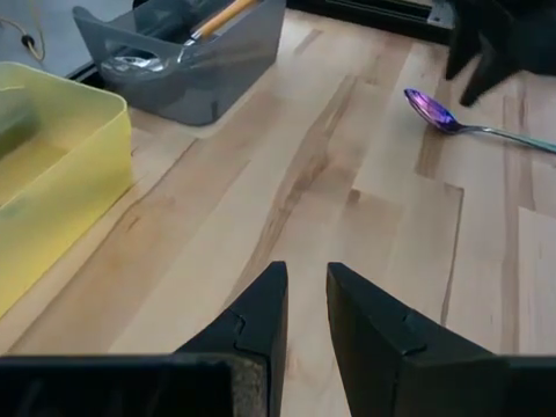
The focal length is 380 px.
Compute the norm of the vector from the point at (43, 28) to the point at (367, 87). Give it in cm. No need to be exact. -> 258 cm
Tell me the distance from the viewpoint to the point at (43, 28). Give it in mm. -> 2256 mm
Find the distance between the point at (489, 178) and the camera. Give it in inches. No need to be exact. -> 13 in
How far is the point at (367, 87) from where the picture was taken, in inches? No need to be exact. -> 16 in
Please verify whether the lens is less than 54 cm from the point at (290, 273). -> yes
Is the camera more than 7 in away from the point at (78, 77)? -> yes
